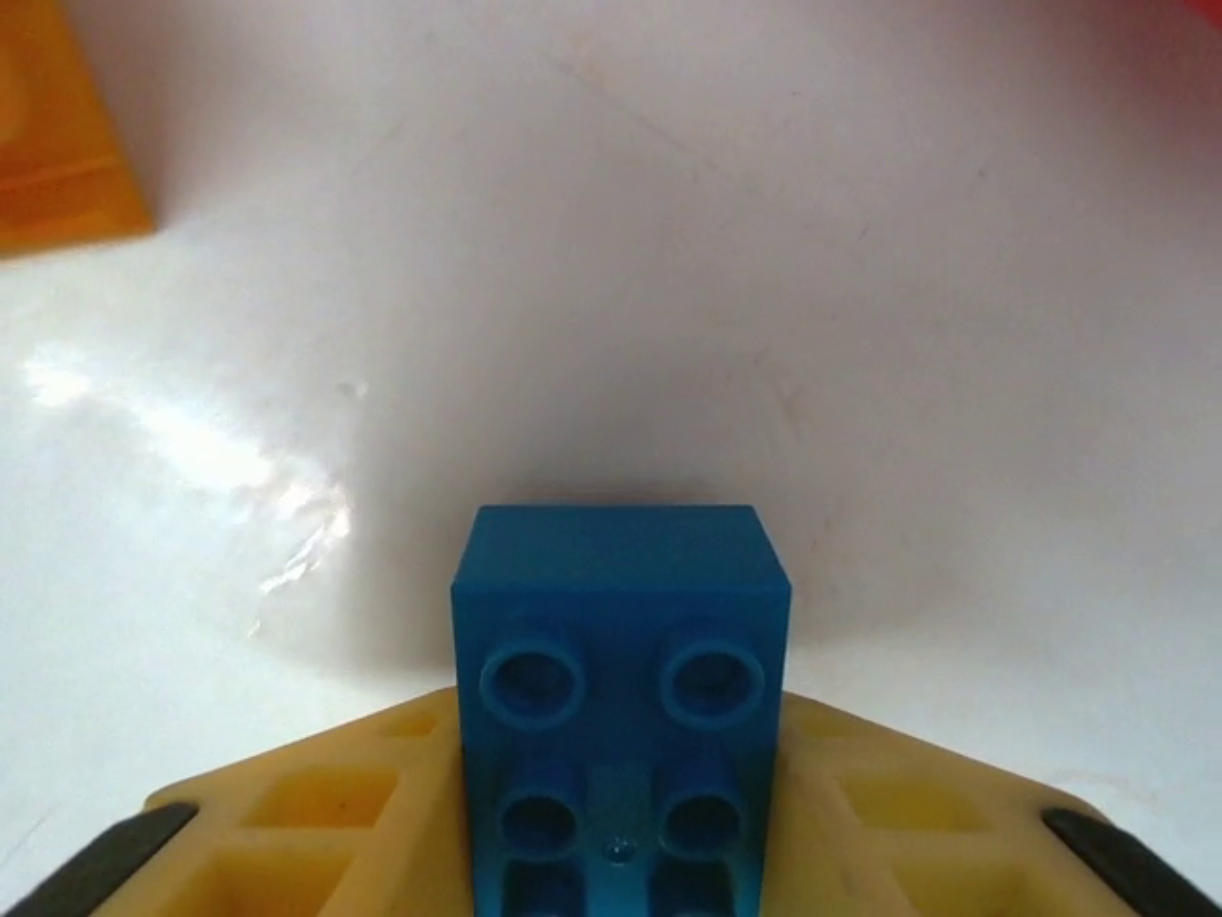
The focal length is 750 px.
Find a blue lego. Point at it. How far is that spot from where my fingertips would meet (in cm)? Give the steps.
Where the fingertips would meet: pixel (618, 727), depth ≈ 9.4 cm
Blue lego: pixel (621, 629), depth ≈ 7.1 cm
Forward = object depth - fingertip depth = 7.1 - 9.4 = -2.3 cm
Right of the fingertips ≈ 0.0 cm
Down from the fingertips ≈ -1.7 cm
Straight-line distance = √(forward² + right² + down²) = √((-2.3)² + 0.0² + (-1.7)²) = 2.9 cm
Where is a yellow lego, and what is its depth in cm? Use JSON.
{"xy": [65, 176], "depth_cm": 6.8}
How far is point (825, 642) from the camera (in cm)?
10.6
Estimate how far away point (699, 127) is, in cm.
8.0
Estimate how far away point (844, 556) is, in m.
0.101
